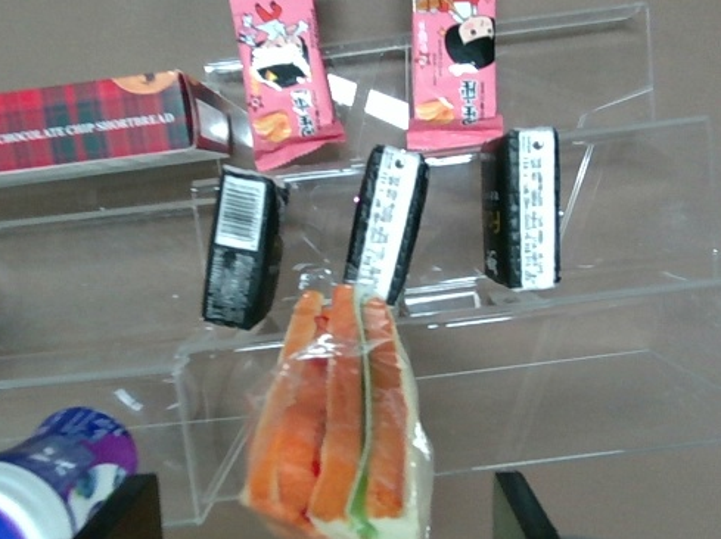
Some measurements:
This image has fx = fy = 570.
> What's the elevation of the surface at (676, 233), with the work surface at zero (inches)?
0.0 inches
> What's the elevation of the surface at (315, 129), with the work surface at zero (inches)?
2.4 inches
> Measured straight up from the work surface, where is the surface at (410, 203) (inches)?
5.6 inches
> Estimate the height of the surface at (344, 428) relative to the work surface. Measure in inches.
9.1 inches
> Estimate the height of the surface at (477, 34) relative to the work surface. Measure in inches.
2.6 inches
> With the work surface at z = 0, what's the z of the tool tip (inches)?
10.2 inches
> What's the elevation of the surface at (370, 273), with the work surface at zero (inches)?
5.5 inches
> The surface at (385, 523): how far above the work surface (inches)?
10.0 inches
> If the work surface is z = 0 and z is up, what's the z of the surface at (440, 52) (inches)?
2.6 inches
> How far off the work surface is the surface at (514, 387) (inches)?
0.0 inches
